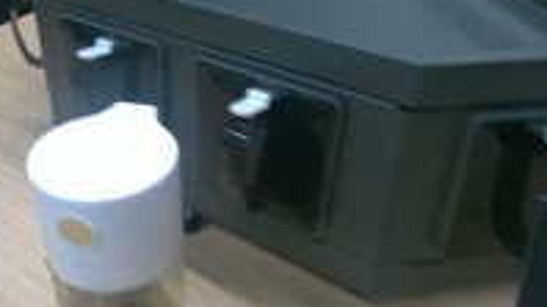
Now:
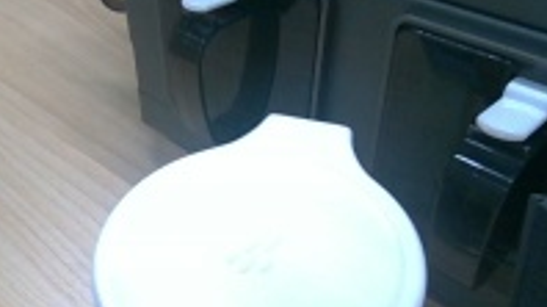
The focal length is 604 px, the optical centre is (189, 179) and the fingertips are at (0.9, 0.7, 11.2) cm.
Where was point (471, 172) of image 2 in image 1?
[231, 138]
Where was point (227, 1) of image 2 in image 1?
[106, 53]
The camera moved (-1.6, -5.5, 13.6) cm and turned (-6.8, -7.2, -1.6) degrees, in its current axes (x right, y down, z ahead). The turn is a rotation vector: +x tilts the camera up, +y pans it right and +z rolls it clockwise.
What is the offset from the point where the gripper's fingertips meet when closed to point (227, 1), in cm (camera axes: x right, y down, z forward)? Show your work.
Match in image 1: (106, 53)
Lens distortion: small
With the camera's turn undone = (106, 53) rotated by (6.8, 7.2, 1.6) degrees = (186, -24)
Parallax in x = 186 - 227 = -41 px
Pixels from centre = 186 - 189 = -3 px
Depth = (focal length * move right - pixels from centre * move ahead) / parallax = (604 * (-1.6) - (-3) * 13.6) / (-41) = (-966.4 - (-40.8)) / (-41) = -925.6 / (-41) = 22.6 cm
Right of the camera = (x - centre x) * depth / focal length = (227 - 189) * 22.6 / 604 = 1.4 cm
Down from the camera = (y - centre y) * depth / focal length = (1 - 179) * 22.6 / 604 = -6.7 cm
Offset = (right, down, depth) - fingertips = (1.4, -6.7, 22.6) - (0.9, 0.7, 11.2) = (0.5, -7.4, 11.4) cm
Between the fingers? no
